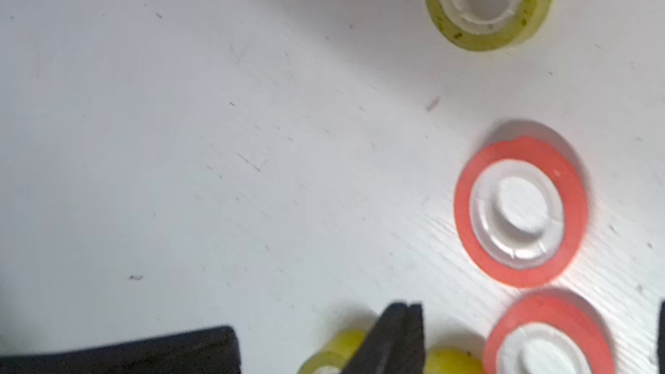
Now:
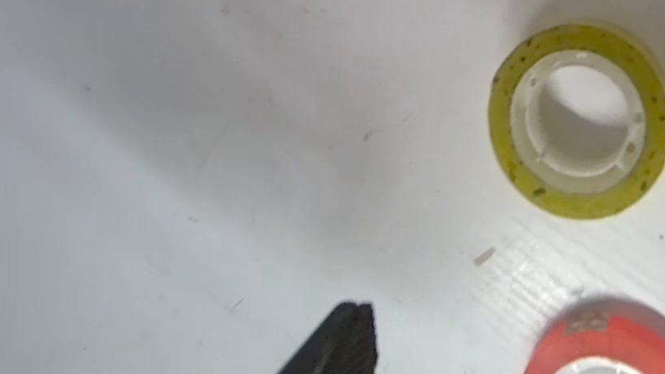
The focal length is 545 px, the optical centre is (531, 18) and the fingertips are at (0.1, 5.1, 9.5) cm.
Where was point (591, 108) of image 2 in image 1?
out of view
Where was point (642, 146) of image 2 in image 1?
out of view
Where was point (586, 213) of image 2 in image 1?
[487, 47]
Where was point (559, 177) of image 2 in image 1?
[472, 25]
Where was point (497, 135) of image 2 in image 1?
out of view
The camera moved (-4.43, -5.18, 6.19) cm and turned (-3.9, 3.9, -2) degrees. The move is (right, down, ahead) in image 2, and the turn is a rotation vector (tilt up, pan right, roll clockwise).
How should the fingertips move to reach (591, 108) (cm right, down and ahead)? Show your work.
Match in image 1: out of view, so can't triangulate
Depth ~ 15.5 cm
Right of the camera ~ 1.7 cm
Down from the camera ~ 2.4 cm
From the fingertips = (right, down, depth) - fingertips = (1.7, 2.4, 15.5) - (0.1, 5.1, 9.5) = (1.6, -2.7, 6.0) cm
Between the fingers? no
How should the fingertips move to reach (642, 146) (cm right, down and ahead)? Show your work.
Match in image 1: out of view, so can't triangulate
Depth ~ 13.7 cm
Right of the camera ~ 2.8 cm
Down from the camera ~ 3.0 cm
From the fingertips = (right, down, depth) - fingertips = (2.8, 3.0, 13.7) - (0.1, 5.1, 9.5) = (2.7, -2.1, 4.2) cm
Between the fingers? no
